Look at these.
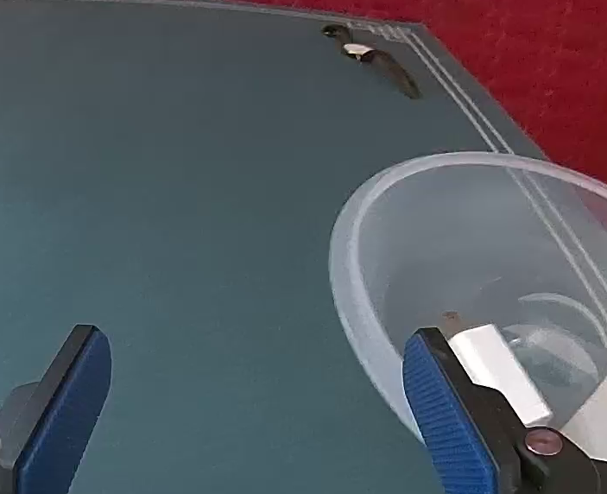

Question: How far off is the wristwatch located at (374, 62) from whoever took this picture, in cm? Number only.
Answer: 49.1

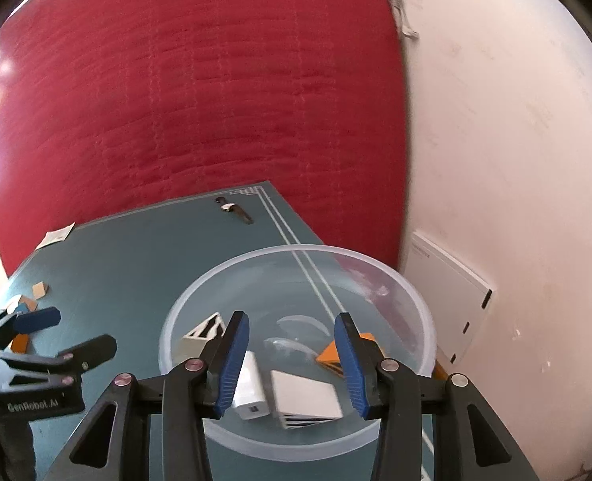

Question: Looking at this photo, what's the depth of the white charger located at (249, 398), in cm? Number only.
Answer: 12.9

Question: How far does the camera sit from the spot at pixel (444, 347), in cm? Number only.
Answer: 71.3

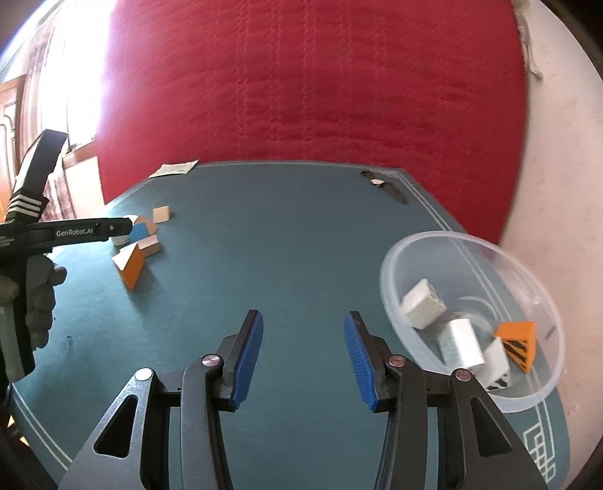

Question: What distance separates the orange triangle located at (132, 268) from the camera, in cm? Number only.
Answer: 21.7

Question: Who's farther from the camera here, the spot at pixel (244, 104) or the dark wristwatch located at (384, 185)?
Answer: spot at pixel (244, 104)

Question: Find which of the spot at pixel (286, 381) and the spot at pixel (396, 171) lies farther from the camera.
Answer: spot at pixel (396, 171)

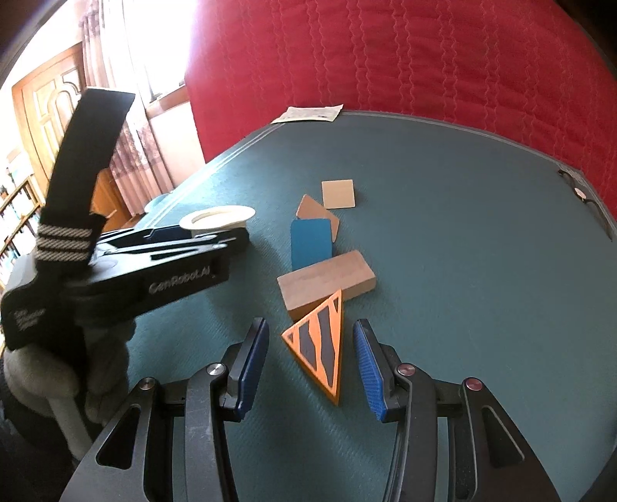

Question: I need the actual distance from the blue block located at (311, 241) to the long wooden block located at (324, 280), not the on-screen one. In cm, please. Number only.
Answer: 3.4

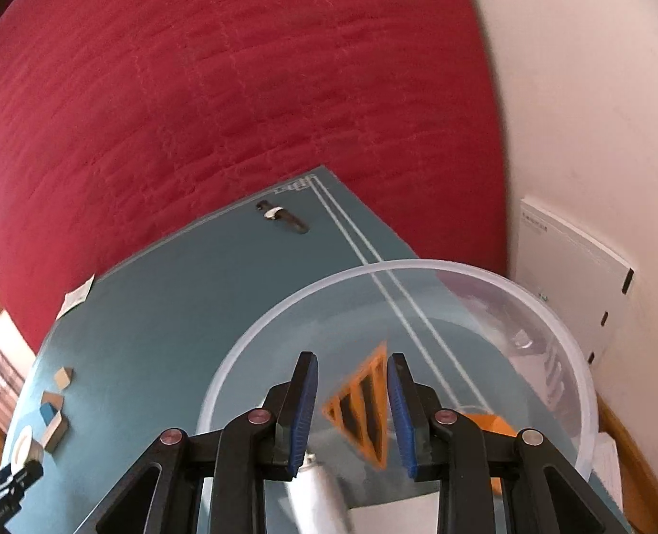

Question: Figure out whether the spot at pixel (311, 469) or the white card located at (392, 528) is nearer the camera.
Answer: white card located at (392, 528)

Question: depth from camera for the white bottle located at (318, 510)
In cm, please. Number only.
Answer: 9.9

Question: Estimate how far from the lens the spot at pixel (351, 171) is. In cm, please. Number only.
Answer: 63.4

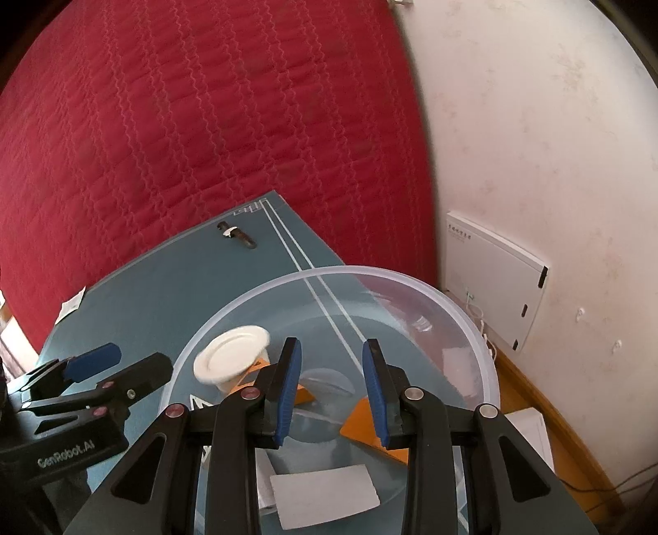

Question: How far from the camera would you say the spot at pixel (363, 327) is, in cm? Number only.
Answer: 20.8

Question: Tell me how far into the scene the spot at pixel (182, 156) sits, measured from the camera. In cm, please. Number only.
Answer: 48.7

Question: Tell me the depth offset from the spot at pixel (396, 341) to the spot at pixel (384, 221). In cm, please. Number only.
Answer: 57.6

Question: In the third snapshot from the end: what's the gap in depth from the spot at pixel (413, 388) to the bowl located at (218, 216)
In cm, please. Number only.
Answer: 12.2

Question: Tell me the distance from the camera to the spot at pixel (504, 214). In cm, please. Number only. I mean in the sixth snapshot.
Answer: 54.7

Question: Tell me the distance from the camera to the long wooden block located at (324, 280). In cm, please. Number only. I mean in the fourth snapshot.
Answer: 14.9

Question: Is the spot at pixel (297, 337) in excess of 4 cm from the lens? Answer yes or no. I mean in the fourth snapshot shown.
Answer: Yes.

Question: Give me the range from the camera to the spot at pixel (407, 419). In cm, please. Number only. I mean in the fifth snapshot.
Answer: 7.2

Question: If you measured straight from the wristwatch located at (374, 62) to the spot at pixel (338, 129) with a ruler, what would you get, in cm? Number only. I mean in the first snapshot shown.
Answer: 15.8

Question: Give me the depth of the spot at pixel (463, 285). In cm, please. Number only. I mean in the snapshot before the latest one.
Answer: 19.3

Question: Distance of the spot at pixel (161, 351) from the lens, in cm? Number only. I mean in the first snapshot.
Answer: 19.4

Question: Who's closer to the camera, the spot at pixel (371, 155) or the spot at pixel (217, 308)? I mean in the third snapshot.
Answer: spot at pixel (217, 308)

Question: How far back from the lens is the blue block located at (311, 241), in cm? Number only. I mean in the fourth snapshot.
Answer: 17.0

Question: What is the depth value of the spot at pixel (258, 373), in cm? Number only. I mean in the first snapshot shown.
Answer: 19.5

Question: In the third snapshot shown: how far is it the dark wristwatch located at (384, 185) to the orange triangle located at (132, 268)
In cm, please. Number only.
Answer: 47.9

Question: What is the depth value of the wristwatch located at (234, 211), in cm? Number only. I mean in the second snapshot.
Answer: 49.3

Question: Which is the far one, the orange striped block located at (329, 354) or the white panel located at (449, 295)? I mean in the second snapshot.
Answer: white panel

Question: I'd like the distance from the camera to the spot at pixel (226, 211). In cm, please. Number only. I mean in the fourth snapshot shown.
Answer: 19.2

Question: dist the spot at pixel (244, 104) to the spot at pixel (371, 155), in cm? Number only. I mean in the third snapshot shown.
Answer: 40.6

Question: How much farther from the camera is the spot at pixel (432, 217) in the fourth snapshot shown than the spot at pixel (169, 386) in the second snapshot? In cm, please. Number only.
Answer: 13.6

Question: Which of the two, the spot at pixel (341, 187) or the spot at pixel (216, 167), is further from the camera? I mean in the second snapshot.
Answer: spot at pixel (341, 187)

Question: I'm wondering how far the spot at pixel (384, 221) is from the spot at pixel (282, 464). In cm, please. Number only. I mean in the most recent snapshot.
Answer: 73.0

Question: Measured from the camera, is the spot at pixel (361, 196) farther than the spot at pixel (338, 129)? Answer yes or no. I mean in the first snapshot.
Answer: No.

